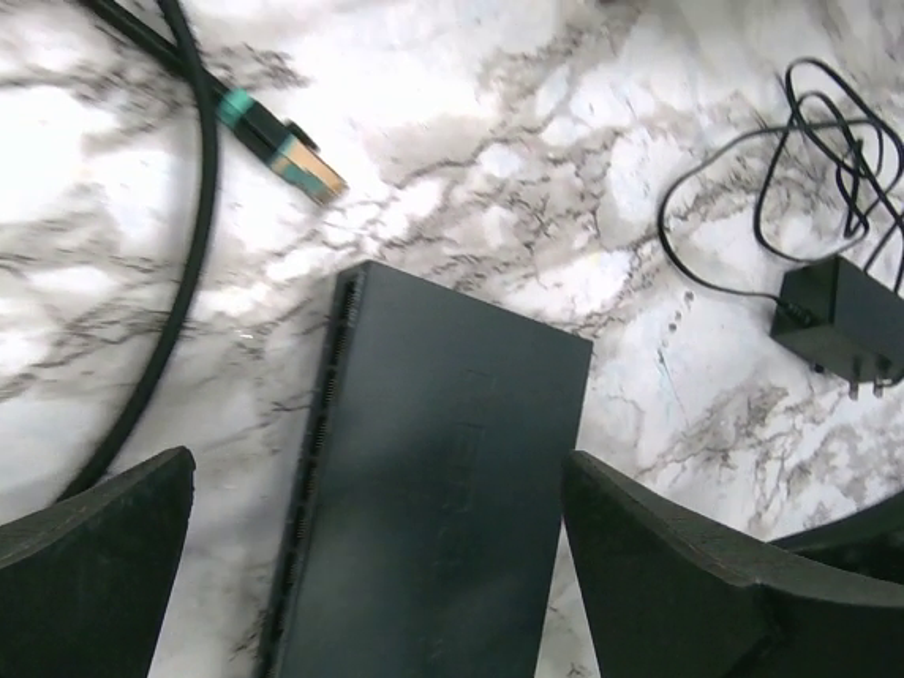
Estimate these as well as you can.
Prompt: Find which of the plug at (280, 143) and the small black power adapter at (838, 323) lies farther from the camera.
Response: small black power adapter

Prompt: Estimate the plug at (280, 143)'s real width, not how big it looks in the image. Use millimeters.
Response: 15

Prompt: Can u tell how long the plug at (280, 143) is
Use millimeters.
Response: 43

